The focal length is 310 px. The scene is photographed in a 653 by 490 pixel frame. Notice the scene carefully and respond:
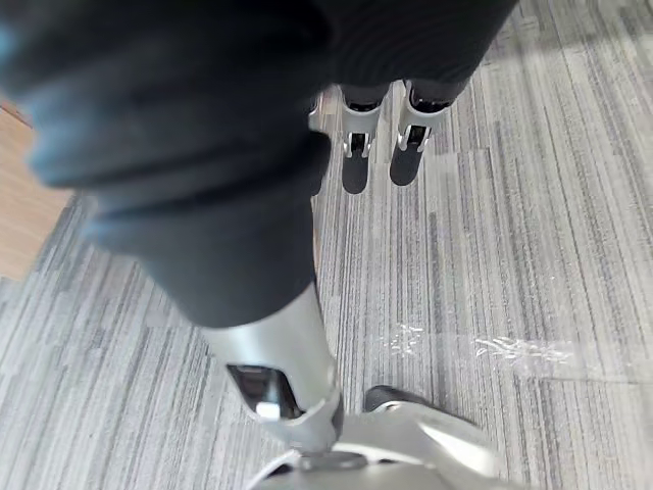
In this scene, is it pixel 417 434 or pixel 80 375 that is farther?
pixel 80 375

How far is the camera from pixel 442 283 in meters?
0.589

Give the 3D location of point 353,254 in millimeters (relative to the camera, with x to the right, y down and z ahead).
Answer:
(81, -5, 681)

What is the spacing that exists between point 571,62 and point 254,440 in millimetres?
1036

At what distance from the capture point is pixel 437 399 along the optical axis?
1.707 feet

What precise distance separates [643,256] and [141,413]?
102.4 centimetres

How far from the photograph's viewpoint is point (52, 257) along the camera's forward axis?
3.422 feet

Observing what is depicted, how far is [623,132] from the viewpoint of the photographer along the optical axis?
0.576 metres

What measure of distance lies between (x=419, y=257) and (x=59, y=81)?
63.3 cm

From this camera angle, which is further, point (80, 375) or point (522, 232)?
point (80, 375)

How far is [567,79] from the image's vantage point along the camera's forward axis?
2.159 feet

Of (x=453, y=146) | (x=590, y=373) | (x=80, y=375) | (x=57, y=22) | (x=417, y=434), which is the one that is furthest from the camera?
(x=80, y=375)

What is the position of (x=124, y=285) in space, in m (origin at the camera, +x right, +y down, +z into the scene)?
(-0.559, 0.083, 0.907)

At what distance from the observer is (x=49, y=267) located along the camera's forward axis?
1.040 meters

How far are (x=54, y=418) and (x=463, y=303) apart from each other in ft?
3.419

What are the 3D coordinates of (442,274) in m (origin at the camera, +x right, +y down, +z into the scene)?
(0.241, 0.033, 0.595)

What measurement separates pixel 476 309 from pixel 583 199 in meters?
0.280

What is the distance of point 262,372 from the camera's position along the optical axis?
0.066 metres

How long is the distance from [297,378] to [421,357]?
0.542m

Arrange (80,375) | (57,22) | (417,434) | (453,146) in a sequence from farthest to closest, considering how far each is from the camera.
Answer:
(80,375) > (453,146) > (417,434) > (57,22)

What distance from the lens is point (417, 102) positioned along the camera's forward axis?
0.110 meters

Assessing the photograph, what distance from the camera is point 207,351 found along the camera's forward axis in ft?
2.345

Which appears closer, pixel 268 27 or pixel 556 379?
pixel 268 27
